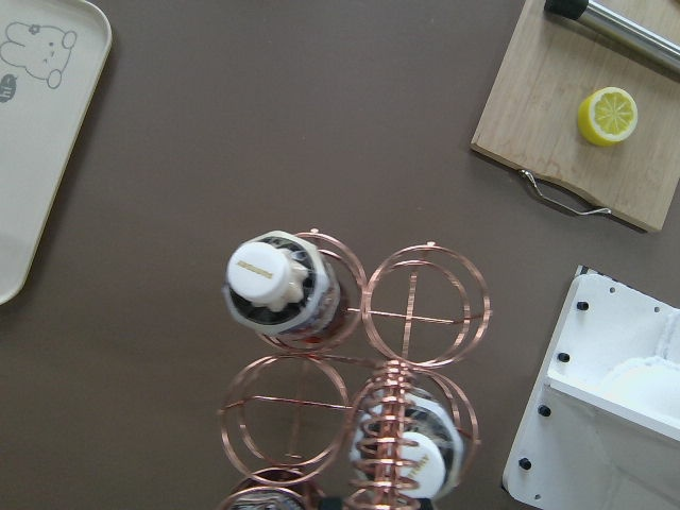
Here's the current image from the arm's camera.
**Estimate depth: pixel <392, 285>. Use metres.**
around 0.517 metres

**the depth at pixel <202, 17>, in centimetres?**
around 49.9 centimetres

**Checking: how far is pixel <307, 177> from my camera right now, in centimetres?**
around 50.9 centimetres

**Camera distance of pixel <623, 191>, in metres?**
around 0.540 metres

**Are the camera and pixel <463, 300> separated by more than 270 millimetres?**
yes

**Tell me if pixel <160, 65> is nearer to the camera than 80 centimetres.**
yes

